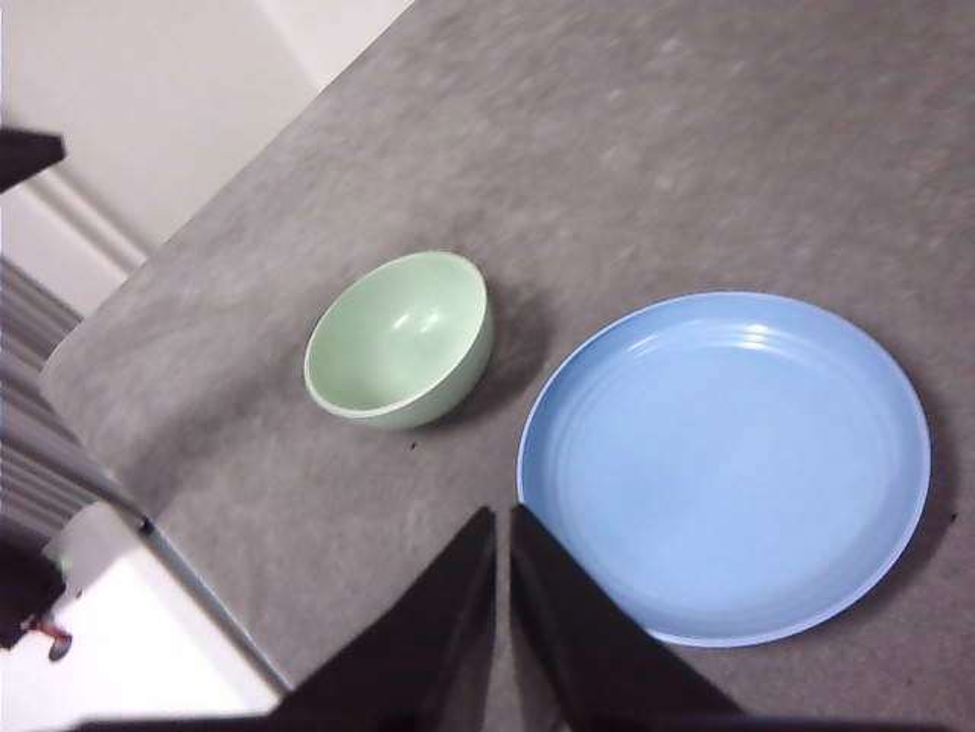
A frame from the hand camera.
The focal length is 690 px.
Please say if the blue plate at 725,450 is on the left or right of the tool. Right
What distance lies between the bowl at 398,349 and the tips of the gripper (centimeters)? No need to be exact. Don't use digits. Forty centimetres
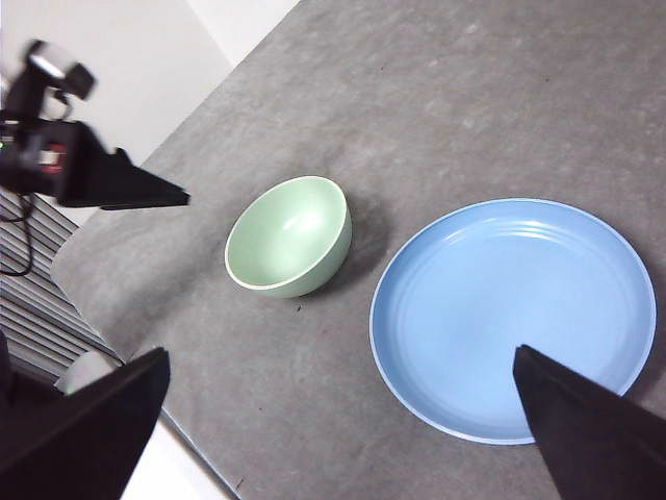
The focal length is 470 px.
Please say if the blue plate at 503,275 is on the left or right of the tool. Right
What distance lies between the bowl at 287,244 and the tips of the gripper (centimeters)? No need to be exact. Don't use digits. Forty centimetres
